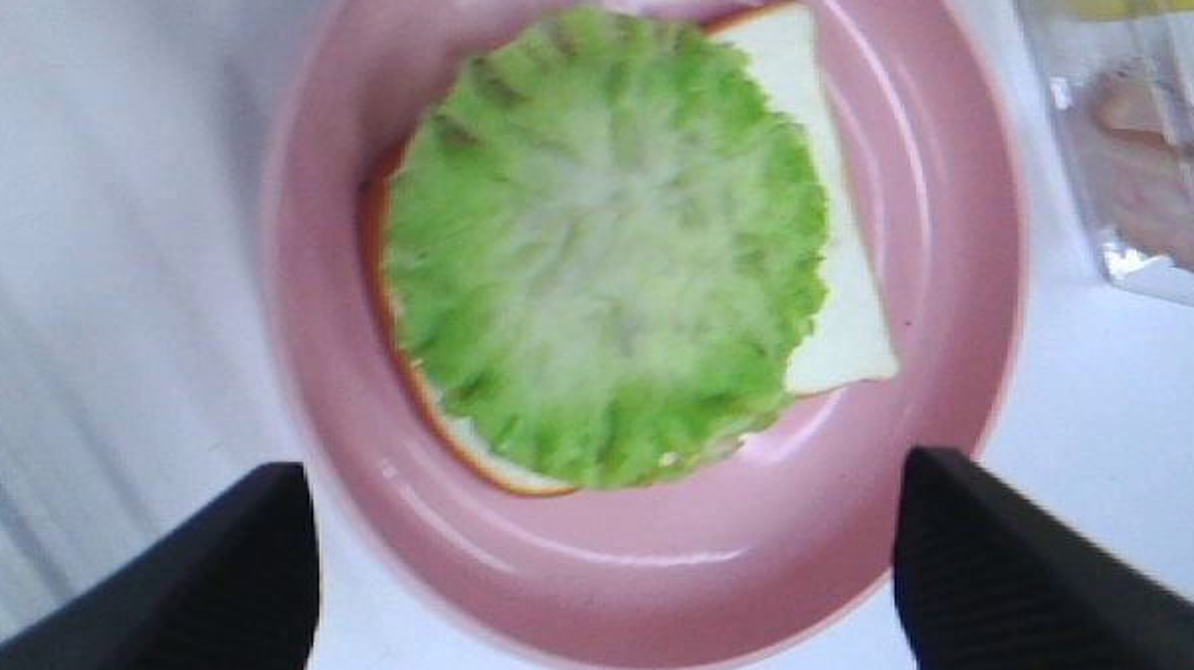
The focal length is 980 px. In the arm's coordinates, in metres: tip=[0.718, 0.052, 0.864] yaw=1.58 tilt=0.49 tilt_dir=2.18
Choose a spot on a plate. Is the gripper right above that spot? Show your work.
Plate: at (705, 571)
Spot straight below the gripper: (392, 359)
Error right in the picture ≈ 0.090 m
Error up in the picture ≈ -0.068 m
Picture right, in the arm's axes = (cos(yaw), sin(yaw)) = (cos(1.58), sin(1.58)) = (-0.009, 1.000)
Picture up, in the arm's axes = (-sin(yaw), cos(yaw)) = (-1.000, -0.009)
Move = error right × picture right + error up × picture up = 0.090 × (-0.009, 1.000) + (-0.068) × (-1.000, -0.009) = (0.067, 0.091) m
Target = tip + move = (0.718, 0.052) + (0.067, 0.091) = (0.785, 0.143) m
Distance to move = √(0.067² + 0.091²) = 0.113 m
Lined up (within 0.02 m)? 0.113 ≥ 0.02, so no
